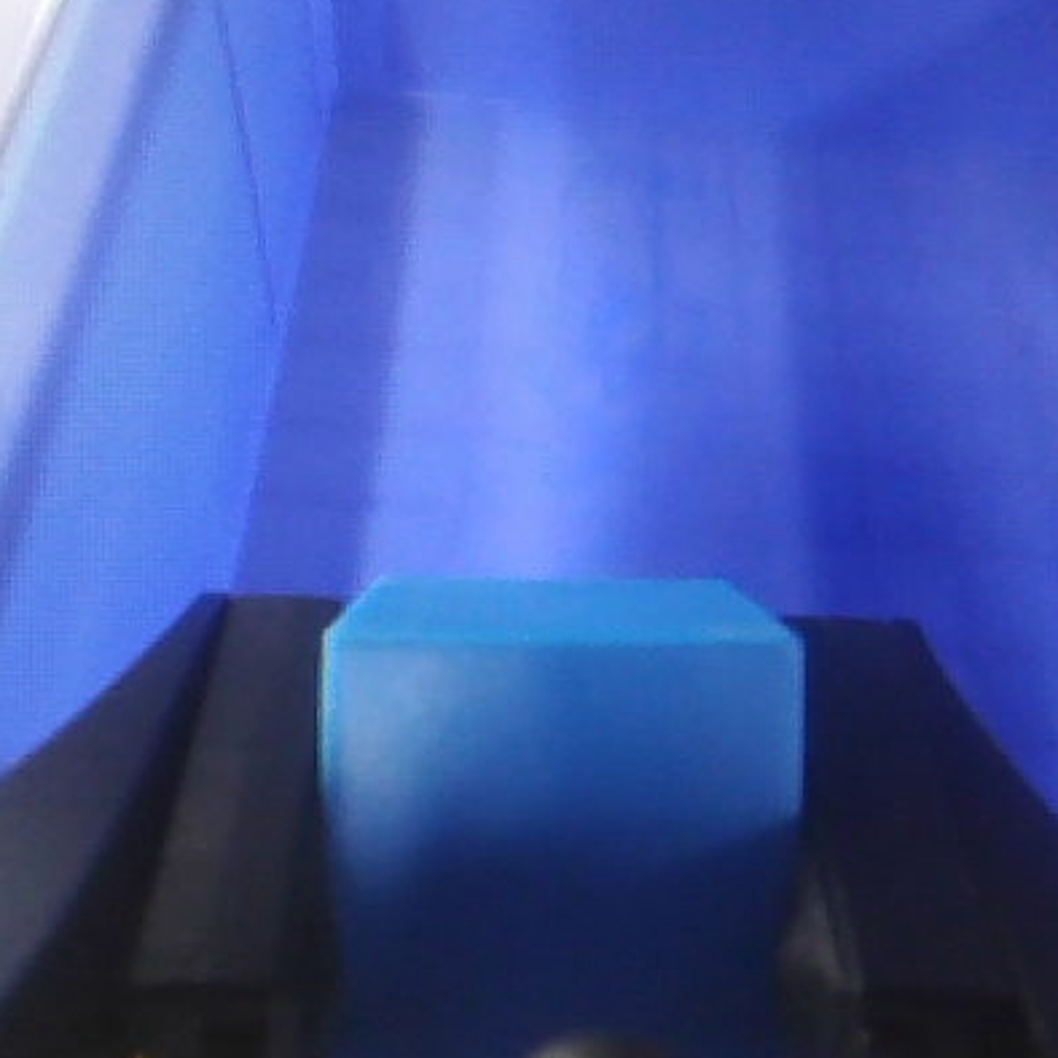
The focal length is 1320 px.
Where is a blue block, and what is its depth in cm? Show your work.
Location: (557, 801)
Opposite edges: (331, 851), (801, 851)
Apparent span = 801 - 331 = 470 px
Actual span ≈ 3.3 cm
Depth = focal length × actual span / apparent span = 1320 × 3.3 / 470 = 9.3 cm
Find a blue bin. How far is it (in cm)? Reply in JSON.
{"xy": [71, 506], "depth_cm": 24.8}
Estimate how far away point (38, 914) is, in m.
0.071
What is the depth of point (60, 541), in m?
0.244
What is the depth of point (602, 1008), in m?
0.093
